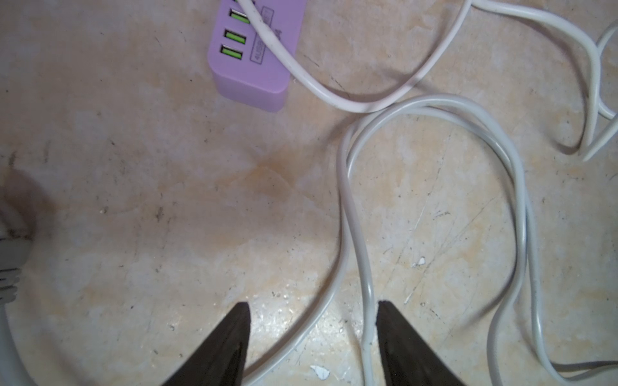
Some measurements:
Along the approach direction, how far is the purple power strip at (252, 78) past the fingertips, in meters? 0.085 m.
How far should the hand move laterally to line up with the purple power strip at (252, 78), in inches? 1.4 in left.
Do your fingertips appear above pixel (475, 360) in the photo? Yes.
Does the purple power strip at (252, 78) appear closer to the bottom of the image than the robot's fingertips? No.
